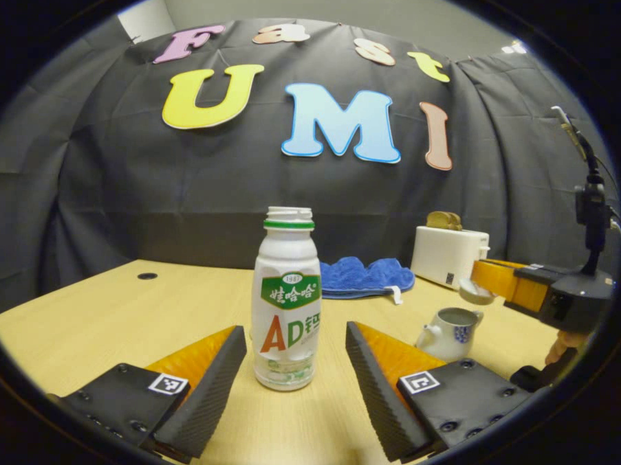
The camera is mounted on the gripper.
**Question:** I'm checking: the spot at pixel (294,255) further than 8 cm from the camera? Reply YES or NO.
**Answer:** YES

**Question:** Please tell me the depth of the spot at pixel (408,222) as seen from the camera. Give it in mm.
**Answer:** Approximately 663 mm.

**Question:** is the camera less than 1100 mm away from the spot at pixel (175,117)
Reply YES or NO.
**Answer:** YES

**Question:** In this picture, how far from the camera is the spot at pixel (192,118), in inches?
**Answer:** Estimated at 21.4 in.

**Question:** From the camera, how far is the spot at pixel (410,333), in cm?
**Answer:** It's 30.4 cm away.

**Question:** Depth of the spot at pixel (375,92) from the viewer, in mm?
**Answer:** 605 mm.

